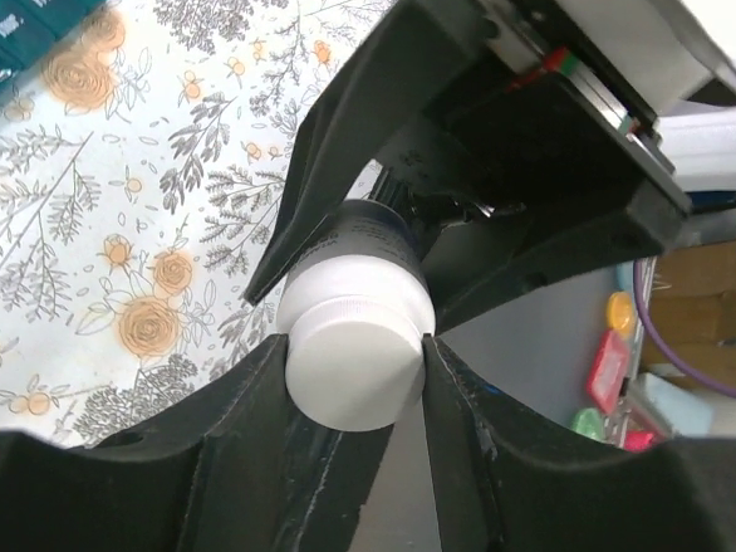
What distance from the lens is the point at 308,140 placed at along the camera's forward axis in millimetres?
193

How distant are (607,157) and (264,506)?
12.4cm

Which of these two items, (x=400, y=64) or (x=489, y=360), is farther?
(x=489, y=360)

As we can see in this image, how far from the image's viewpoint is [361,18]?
1.609ft

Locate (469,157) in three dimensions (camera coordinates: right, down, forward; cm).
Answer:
(3.4, -4.0, 16.9)

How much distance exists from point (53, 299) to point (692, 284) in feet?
7.646

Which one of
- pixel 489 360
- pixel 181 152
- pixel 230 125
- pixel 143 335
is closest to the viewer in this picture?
pixel 143 335

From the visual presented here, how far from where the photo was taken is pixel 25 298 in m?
0.289

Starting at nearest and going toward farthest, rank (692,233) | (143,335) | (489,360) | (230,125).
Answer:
(143,335)
(230,125)
(489,360)
(692,233)

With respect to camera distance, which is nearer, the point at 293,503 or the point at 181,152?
the point at 181,152

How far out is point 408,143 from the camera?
18.2cm

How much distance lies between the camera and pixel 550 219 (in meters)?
0.156

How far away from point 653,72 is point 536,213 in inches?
2.19

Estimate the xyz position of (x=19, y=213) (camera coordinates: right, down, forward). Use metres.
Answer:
(-0.210, -0.038, 0.291)

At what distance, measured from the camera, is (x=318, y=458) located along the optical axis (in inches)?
16.04

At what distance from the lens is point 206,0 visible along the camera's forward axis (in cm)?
38.6

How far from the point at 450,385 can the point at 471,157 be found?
9.3 centimetres

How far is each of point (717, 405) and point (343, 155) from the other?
8.043ft

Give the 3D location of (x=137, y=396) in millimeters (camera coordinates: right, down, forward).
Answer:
(-154, 80, 323)

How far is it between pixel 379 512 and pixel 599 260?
370mm

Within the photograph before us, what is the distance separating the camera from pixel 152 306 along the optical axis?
33.5cm

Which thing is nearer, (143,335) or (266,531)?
(266,531)

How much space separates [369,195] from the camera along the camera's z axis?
0.469m
